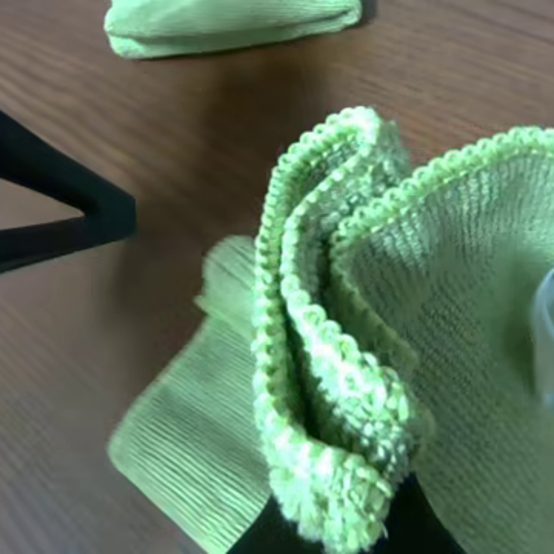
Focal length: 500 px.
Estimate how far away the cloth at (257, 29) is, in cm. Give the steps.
Real size ≈ 13.6 cm
Edges: (105, 29), (342, 29)
Size in the image = 342 - 105 = 237 px
Distance from the camera = focal length × real size / size in the image = 500 × 13.6 / 237 = 28.7 cm
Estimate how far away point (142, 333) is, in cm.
23.7
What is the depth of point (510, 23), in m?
0.259
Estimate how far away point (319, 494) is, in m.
0.064
